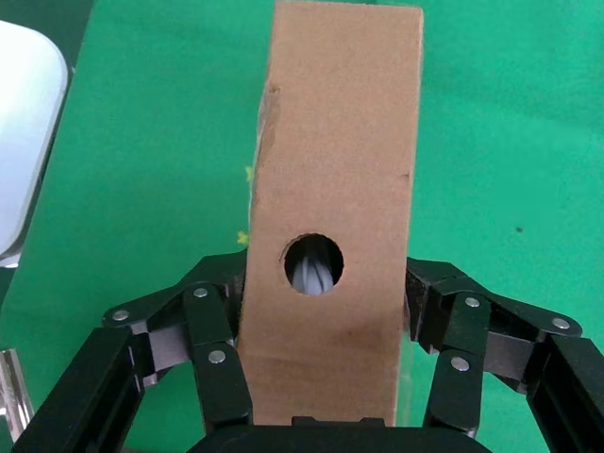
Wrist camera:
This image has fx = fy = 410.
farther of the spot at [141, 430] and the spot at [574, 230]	the spot at [574, 230]
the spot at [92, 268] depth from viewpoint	35.0cm
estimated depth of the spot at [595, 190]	39.2cm
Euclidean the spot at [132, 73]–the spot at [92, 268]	18.2cm
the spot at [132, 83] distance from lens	37.5cm
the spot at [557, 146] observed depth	39.6cm
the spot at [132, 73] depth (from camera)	37.7cm
